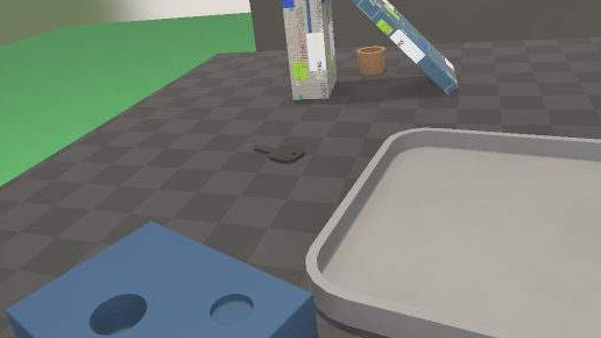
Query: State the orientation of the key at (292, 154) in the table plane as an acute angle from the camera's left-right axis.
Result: Approximately 36°
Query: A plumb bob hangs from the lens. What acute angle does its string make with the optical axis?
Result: Approximately 63°
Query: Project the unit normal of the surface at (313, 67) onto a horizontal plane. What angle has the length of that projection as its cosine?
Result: Approximately 0°
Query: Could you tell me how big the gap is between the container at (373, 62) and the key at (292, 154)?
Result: Approximately 7.9in
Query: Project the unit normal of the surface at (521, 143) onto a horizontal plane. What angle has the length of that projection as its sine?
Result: Approximately 89°
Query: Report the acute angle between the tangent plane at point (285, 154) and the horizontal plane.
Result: Approximately 1°
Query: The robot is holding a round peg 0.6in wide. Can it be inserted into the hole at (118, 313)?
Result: Yes
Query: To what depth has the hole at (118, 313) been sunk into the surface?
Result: Approximately 0.6in
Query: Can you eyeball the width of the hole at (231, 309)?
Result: Approximately 0.7in
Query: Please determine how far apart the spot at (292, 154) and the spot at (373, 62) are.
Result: Approximately 8.5in
